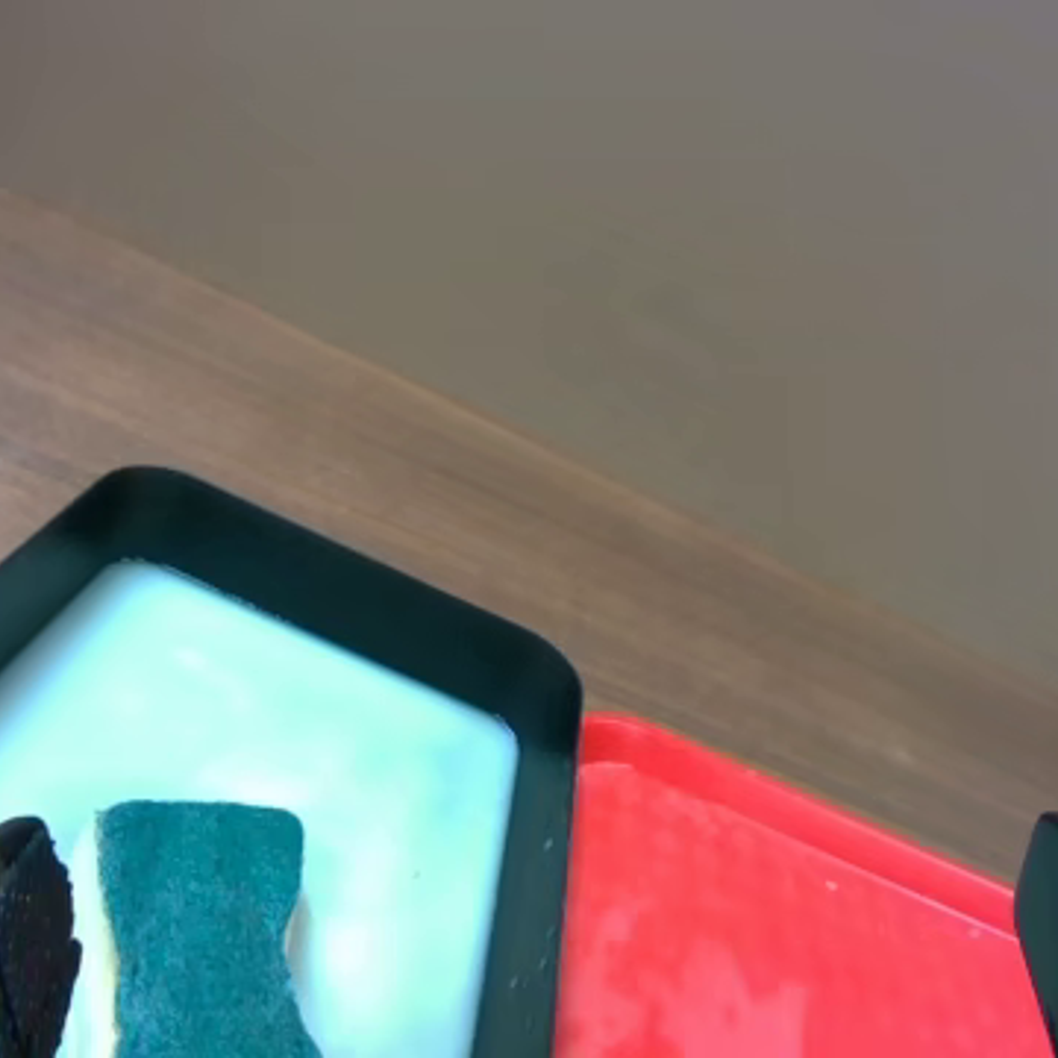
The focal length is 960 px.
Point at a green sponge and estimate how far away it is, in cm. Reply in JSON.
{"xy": [207, 912], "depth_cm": 23.4}
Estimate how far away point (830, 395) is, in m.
0.586
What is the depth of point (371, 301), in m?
0.585
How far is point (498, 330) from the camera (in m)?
0.586
